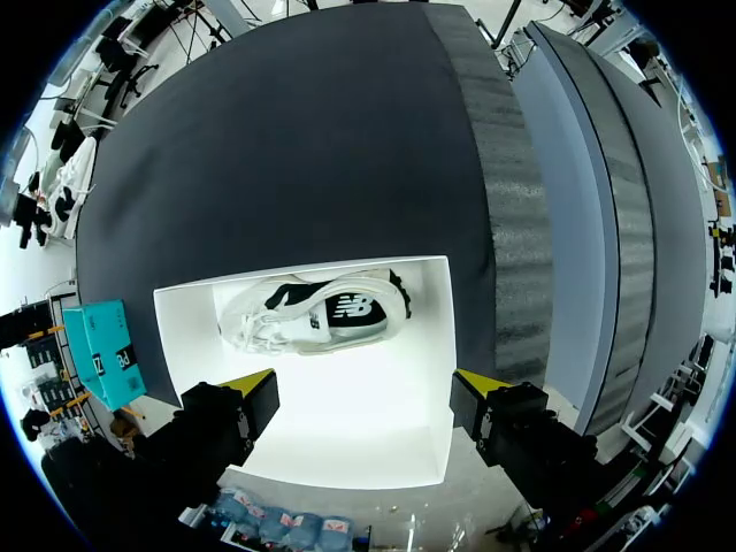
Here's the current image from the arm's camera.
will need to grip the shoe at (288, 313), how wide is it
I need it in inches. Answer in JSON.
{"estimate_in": 3.5}
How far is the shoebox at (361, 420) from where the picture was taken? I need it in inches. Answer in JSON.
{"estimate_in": 14.9}
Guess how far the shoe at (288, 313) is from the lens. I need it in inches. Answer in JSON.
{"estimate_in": 11.5}
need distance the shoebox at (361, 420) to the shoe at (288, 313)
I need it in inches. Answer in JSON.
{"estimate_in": 9.4}
